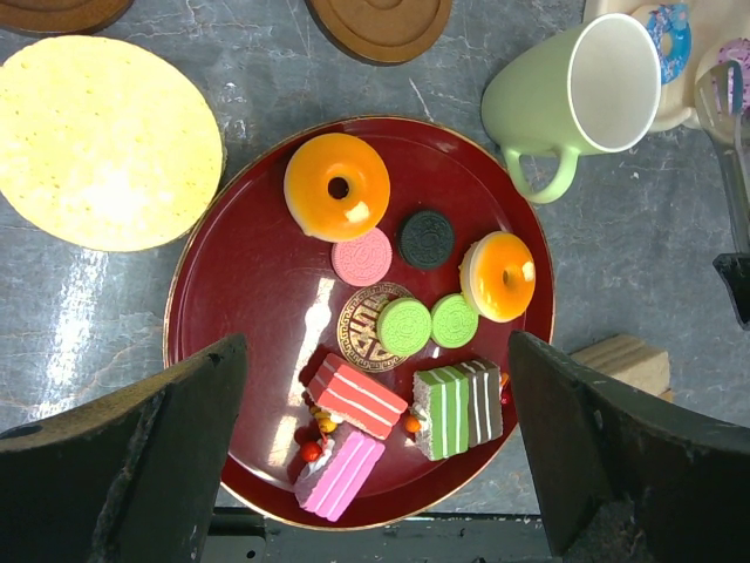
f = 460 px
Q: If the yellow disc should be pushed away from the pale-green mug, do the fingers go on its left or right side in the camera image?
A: right
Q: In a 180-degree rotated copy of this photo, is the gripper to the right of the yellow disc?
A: no
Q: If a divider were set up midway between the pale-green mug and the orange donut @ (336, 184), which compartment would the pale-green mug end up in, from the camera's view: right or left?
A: right
